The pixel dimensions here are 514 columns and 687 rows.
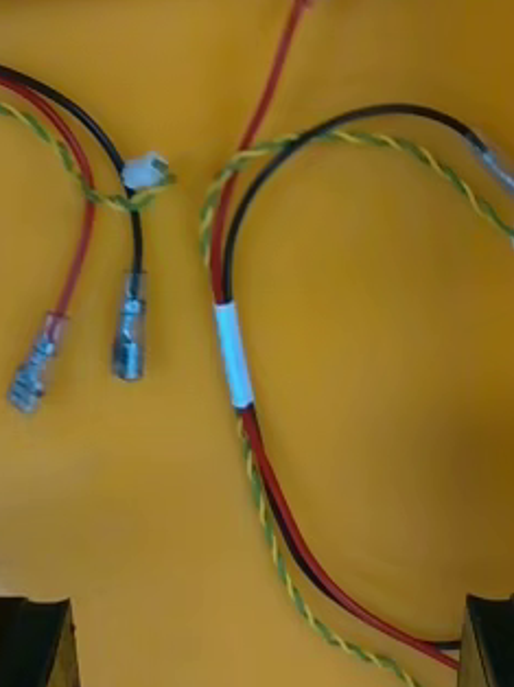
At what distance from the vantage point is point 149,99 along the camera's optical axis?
0.167 m

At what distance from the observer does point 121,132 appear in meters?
0.169

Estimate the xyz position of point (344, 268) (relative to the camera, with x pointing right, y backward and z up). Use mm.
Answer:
(18, -181, 16)

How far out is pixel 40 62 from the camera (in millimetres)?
163

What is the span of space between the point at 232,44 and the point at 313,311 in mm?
58

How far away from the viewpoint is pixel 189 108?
6.59 inches

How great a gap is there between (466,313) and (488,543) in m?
0.056

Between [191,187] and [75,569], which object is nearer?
[191,187]

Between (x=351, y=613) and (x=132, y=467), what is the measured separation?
62 millimetres

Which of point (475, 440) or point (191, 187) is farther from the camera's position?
point (475, 440)

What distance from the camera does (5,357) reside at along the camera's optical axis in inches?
7.29

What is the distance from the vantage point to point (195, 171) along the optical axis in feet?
0.565

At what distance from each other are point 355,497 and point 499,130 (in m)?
0.087

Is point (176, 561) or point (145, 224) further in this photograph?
point (176, 561)

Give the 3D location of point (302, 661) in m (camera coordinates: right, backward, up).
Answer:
(0.011, -0.215, -0.073)

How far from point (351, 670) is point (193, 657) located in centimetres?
3.7

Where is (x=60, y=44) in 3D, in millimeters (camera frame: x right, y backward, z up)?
(-39, -162, 58)

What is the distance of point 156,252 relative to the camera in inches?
7.01

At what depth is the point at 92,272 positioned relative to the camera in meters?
0.179

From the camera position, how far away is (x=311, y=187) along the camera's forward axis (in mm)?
174

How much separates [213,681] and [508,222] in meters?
0.127
